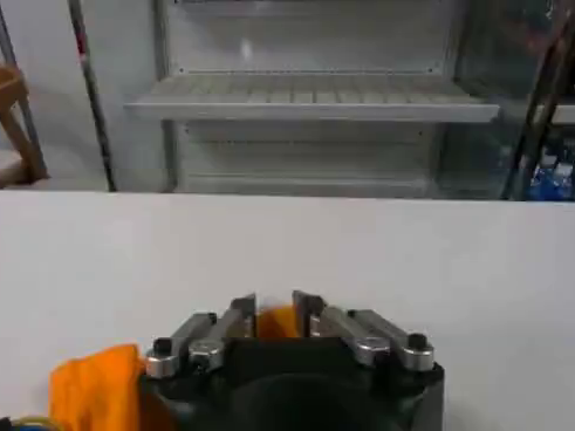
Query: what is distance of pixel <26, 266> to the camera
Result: 10.4 in
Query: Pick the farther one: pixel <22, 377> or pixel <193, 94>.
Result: Pixel <193, 94>
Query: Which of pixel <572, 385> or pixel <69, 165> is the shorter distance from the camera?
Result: Pixel <572, 385>
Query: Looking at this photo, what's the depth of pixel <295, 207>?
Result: 13.5 in
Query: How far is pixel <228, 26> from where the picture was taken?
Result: 46.7 in
